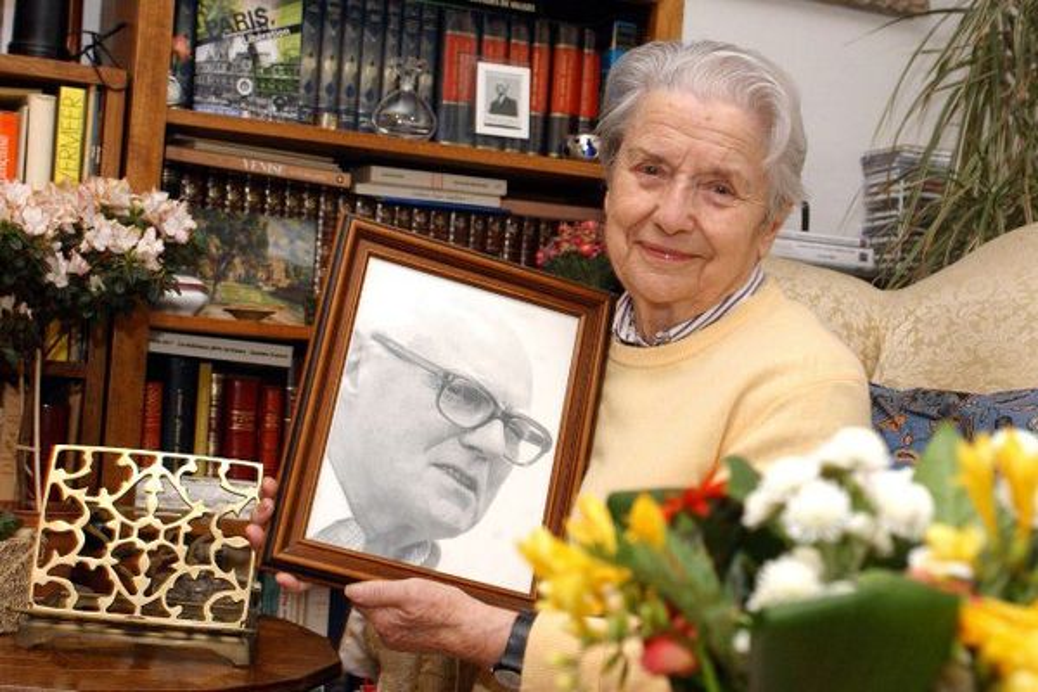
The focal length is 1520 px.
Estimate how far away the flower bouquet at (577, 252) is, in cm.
271.3
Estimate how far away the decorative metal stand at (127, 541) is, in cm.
190.2
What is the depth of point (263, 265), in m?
2.836
